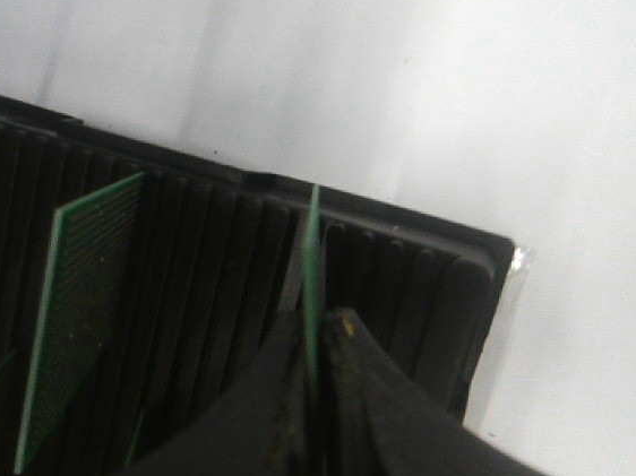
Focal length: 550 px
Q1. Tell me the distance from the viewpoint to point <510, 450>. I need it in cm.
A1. approximately 19.6 centimeters

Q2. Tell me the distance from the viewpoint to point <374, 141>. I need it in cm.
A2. approximately 20.4 centimeters

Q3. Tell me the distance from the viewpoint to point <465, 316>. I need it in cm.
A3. approximately 16.3 centimeters

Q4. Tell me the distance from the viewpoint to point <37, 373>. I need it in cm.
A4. approximately 12.7 centimeters

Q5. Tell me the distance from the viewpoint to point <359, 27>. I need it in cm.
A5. approximately 20.4 centimeters

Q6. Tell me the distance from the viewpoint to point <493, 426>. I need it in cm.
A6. approximately 19.7 centimeters

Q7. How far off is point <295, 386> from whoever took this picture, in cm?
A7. approximately 9.4 centimeters

